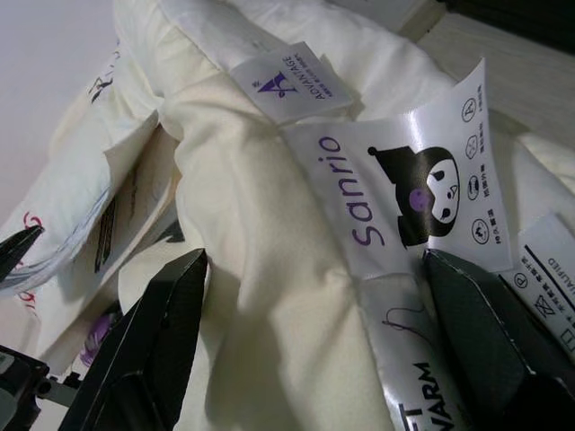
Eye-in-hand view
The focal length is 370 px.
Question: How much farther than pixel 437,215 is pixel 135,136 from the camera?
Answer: With pixel 437,215 set to zero depth, pixel 135,136 sits at 122mm.

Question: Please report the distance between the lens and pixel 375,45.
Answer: The range from the camera to pixel 375,45 is 167mm.

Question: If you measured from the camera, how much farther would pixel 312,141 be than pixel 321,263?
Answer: Along the depth axis, pixel 312,141 lies beyond pixel 321,263 by 27mm.

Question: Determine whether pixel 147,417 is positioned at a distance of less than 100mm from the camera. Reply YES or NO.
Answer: YES.

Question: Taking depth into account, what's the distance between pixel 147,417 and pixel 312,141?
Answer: The distance separating pixel 147,417 and pixel 312,141 is roughly 92mm.

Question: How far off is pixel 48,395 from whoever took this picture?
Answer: The camera is separated from pixel 48,395 by 223mm.

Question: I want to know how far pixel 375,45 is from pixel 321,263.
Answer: Measured point to point, pixel 375,45 and pixel 321,263 are 117mm apart.

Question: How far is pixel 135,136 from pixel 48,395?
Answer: The Euclidean distance from pixel 135,136 to pixel 48,395 measures 168mm.

